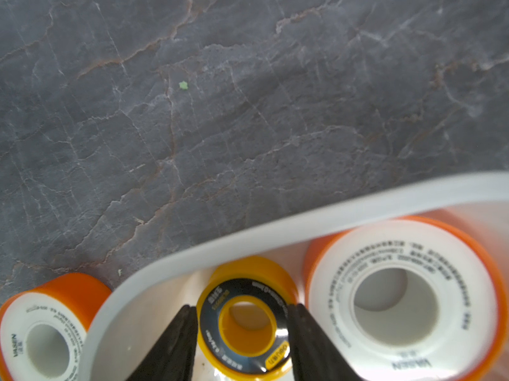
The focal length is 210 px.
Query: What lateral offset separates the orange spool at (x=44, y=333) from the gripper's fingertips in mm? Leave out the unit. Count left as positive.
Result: +126
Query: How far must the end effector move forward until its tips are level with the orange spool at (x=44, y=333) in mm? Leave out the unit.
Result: 21
